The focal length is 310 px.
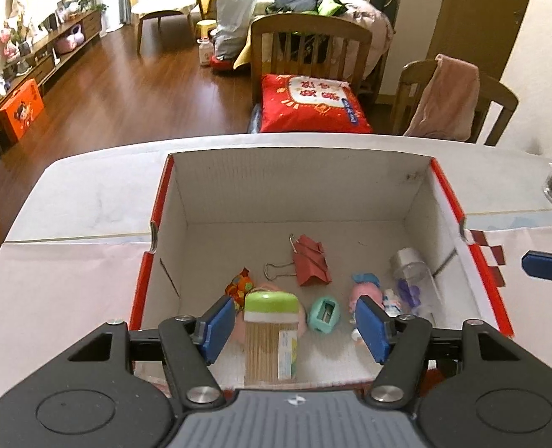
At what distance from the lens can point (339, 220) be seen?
1.225 feet

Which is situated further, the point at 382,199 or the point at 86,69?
the point at 86,69

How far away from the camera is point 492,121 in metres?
0.88

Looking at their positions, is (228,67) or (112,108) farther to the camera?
(228,67)

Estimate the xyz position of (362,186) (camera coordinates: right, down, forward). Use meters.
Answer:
(0.094, -0.042, 0.334)

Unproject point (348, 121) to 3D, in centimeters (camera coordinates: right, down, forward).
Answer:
(22.2, -31.8, 91.6)

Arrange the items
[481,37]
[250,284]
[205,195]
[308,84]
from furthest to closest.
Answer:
[481,37], [308,84], [205,195], [250,284]

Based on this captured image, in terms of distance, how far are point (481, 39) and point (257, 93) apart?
5.862ft

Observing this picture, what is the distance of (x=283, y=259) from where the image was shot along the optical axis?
1.119 ft

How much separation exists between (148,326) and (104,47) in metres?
4.04

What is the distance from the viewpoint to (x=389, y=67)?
182.1 cm

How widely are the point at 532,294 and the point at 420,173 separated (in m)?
0.24

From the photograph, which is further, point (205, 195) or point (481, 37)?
point (481, 37)

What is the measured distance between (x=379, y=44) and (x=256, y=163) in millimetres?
1673

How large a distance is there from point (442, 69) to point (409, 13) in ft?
3.90

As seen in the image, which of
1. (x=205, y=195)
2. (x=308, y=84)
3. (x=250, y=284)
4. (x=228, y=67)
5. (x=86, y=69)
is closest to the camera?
(x=250, y=284)

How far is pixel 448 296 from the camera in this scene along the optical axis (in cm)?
27.0

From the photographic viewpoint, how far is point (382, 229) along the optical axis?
0.37 meters

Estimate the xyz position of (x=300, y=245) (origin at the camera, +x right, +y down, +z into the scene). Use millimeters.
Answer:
(26, 23, 331)

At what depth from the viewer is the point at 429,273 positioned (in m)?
0.30

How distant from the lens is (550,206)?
0.43m

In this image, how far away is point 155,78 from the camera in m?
2.26

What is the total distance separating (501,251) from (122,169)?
571 mm
